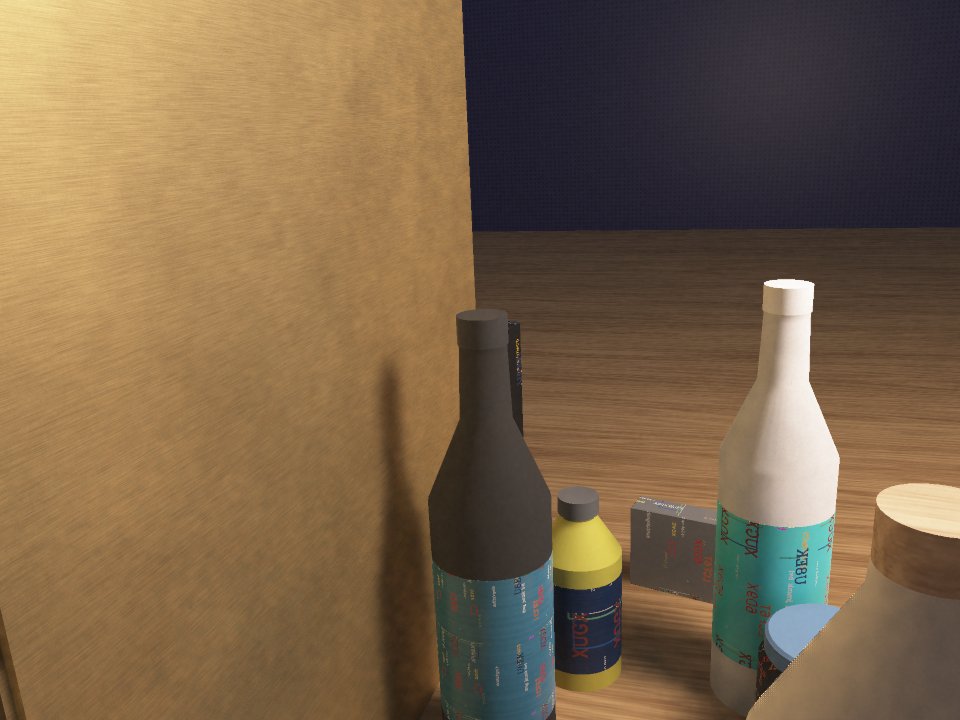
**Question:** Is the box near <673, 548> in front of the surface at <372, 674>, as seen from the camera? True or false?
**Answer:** False

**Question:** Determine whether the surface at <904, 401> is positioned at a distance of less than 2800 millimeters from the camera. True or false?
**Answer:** True

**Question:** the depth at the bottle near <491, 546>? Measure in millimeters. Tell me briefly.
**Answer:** Approximately 471 millimeters.

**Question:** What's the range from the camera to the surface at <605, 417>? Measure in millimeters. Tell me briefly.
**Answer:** Depth: 1157 millimeters.

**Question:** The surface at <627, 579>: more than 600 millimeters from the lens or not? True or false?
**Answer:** True

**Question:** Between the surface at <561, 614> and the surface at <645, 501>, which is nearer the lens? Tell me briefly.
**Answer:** It looks like the surface at <561, 614> is nearer.

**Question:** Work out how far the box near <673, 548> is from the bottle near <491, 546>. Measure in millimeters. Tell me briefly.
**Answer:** I'd say 293 millimeters.

